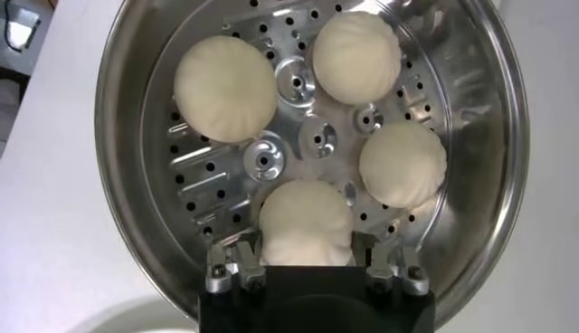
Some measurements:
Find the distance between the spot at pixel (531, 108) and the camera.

0.409 m

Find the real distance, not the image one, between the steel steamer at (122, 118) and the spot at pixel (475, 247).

0.260 m

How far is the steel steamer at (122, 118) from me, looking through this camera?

0.173 m

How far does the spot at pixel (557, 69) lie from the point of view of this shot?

0.393 m

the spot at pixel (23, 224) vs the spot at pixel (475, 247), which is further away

the spot at pixel (23, 224)

